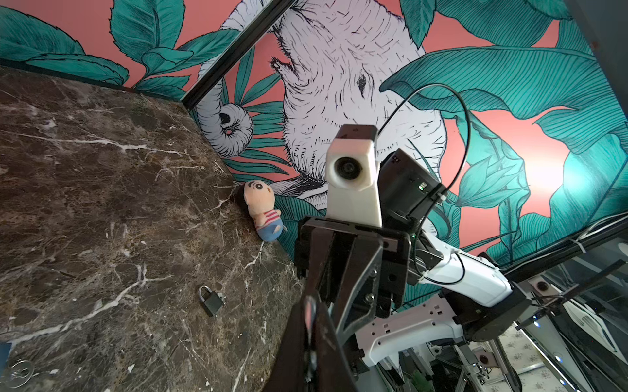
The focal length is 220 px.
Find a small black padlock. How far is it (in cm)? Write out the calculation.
Position in the image: (212, 304)
Edges: (199, 289), (218, 309)
Apparent span = √((218 - 199)² + (309 - 289)²) = 28 px
Physical span ≈ 5.0 cm
Distance = focal length × physical span / apparent span = 220 × 5.0 / 28 = 39.3 cm
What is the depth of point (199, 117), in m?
0.774
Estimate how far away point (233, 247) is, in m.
0.534
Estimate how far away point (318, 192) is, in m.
0.741
